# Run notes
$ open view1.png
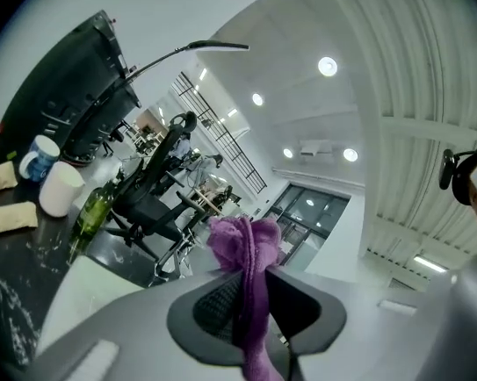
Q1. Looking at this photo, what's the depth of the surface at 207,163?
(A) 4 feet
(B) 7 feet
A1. B

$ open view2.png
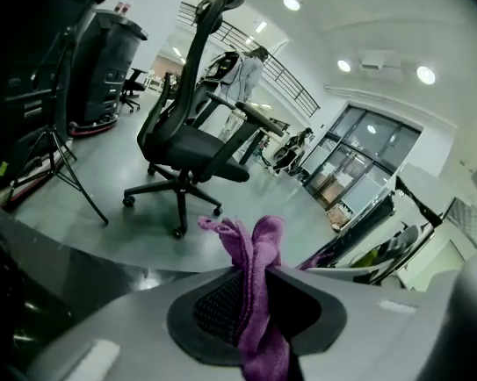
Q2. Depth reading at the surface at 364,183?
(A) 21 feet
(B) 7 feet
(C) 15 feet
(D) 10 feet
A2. D

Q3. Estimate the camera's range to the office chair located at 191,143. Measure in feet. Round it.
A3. 2 feet

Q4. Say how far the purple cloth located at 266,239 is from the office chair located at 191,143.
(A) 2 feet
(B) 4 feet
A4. A

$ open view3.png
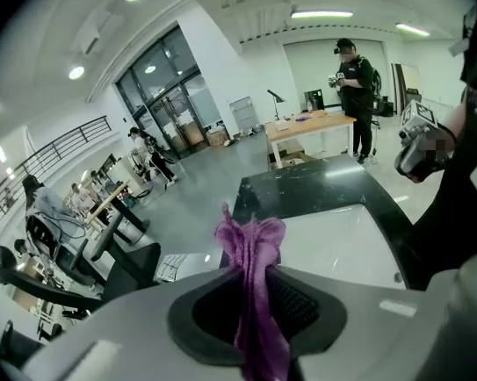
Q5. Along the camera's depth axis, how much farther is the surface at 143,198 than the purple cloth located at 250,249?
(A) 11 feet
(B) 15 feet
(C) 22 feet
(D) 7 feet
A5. A

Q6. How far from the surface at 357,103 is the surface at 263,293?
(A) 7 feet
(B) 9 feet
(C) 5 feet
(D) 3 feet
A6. A

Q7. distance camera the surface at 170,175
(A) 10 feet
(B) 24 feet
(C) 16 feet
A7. A

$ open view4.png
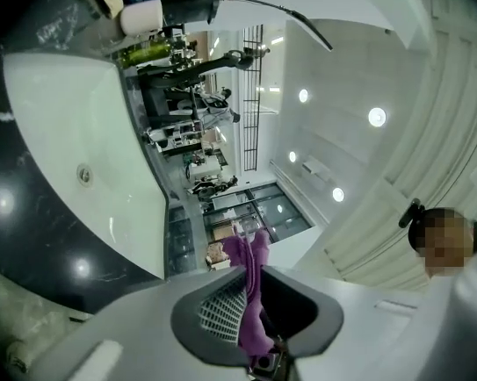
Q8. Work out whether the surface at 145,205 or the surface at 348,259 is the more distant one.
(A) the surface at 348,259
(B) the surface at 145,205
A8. A

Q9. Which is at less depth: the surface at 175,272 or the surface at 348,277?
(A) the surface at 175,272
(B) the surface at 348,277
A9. A

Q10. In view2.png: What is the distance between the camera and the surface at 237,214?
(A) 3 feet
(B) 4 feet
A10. B

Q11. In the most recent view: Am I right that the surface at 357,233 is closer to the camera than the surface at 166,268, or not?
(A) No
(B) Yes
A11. A

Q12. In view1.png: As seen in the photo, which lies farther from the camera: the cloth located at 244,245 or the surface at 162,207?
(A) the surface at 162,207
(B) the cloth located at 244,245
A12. A

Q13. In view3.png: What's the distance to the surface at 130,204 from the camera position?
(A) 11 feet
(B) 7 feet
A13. A

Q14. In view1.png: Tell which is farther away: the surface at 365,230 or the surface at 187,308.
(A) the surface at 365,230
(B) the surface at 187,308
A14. A

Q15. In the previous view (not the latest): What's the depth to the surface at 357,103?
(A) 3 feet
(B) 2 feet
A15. A

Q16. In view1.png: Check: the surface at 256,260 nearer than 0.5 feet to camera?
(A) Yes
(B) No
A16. A

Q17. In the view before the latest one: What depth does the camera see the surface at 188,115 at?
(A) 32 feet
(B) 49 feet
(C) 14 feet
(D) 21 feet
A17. C

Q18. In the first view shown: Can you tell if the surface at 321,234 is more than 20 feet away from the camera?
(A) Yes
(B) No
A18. B

